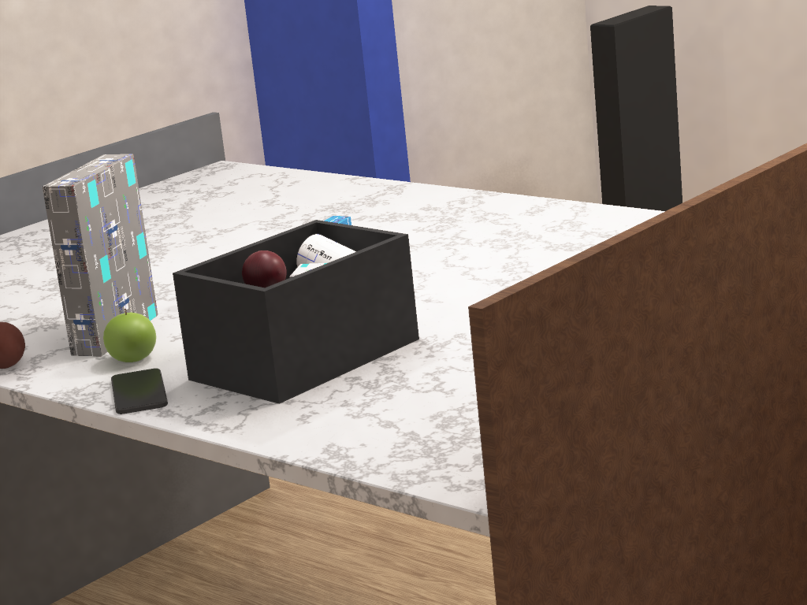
distance camera to the box at [99, 249] (m) = 2.79
the phone at [139, 391] observed depth (m) = 2.61
point [302, 371] depth value (m) = 2.55
